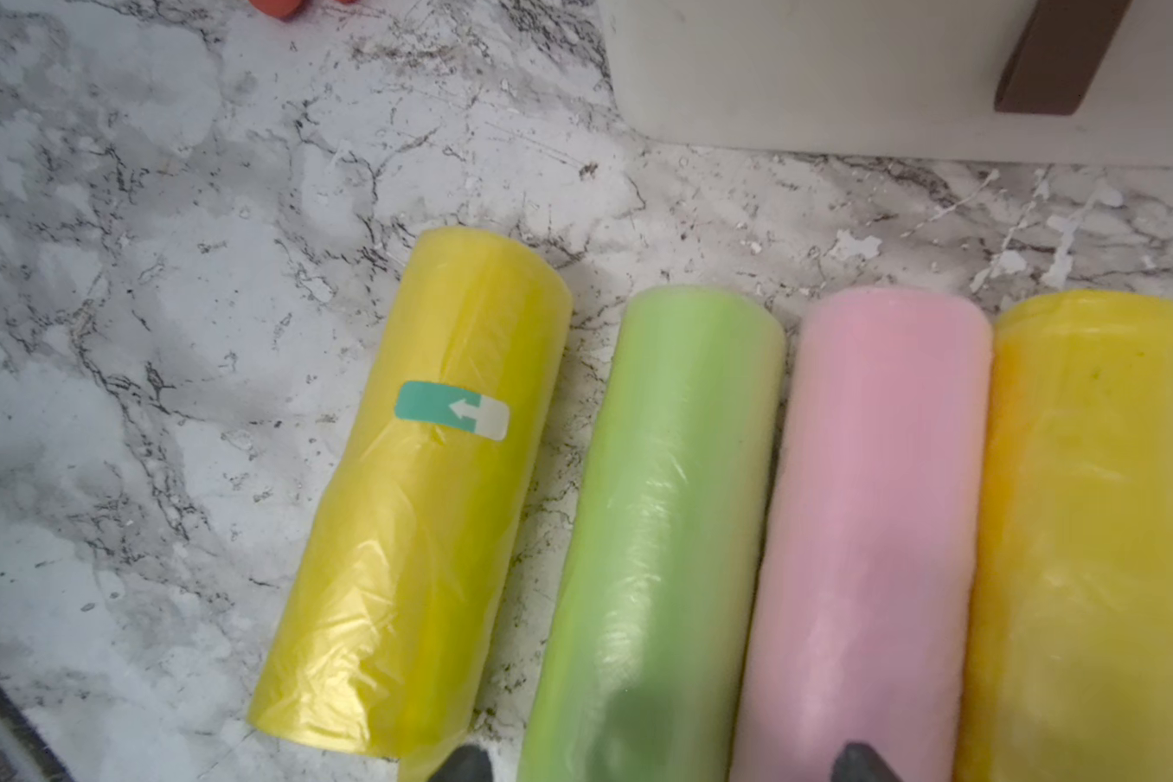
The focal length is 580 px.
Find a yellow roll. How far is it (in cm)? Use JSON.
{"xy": [372, 672], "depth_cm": 13.2}
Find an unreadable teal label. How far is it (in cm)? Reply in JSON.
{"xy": [429, 401], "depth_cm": 14.7}
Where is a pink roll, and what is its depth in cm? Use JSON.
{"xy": [868, 567], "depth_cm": 12.7}
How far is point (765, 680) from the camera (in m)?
0.13
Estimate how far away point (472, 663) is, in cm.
15.0
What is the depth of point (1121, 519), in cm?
12.4
